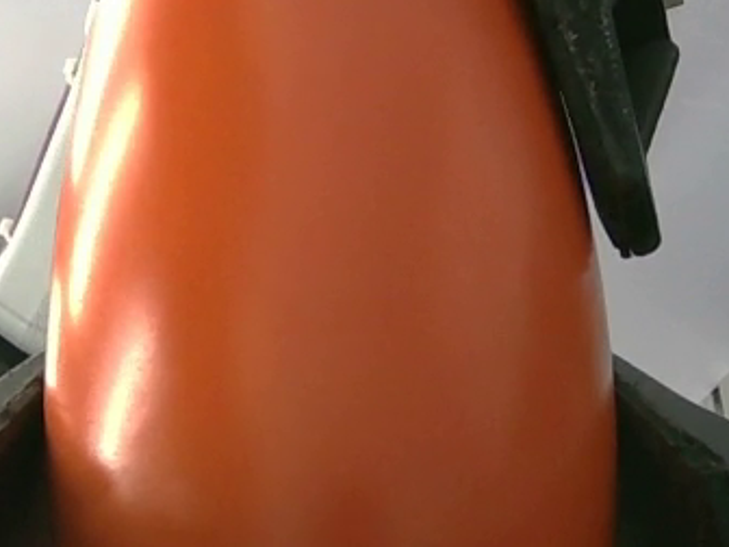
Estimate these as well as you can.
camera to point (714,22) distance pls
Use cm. 56.4 centimeters.
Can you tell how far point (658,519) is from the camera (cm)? 9.6 centimeters.
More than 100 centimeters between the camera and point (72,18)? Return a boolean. False
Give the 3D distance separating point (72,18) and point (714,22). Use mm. 481 millimeters.
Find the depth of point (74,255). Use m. 0.104 meters.
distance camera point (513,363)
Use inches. 3.6 inches.
